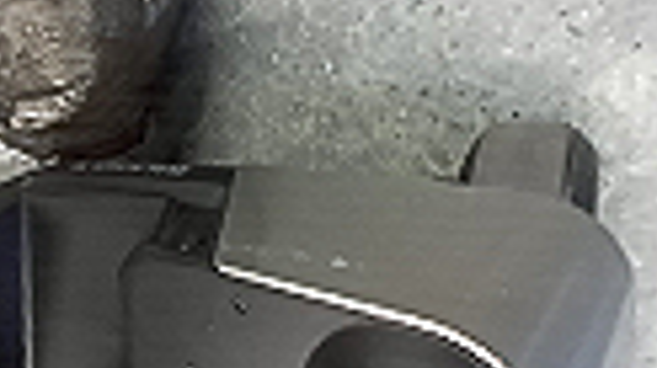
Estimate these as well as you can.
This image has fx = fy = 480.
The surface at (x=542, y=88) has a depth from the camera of 39 cm.
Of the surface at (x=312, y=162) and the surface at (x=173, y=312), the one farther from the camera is the surface at (x=312, y=162).
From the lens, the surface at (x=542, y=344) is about 19 cm away.
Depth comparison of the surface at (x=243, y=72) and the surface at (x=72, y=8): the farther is the surface at (x=243, y=72).
